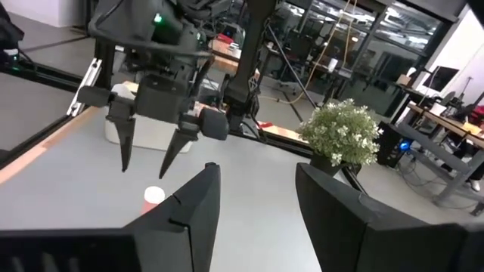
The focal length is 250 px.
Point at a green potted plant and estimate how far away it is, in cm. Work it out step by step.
Pixel: (340, 132)
Opposite edges: (311, 147), (376, 123)
Apparent span = √((376 − 311)² + (147 − 123)²) = 69 px
True span ≈ 15.8 cm
Distance = focal length × true span / apparent span = 250 × 15.8 / 69 = 57.2 cm
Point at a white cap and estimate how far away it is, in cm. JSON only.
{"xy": [153, 192], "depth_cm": 37.4}
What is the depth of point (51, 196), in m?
0.35
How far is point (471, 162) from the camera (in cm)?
245.5
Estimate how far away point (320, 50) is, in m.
3.86
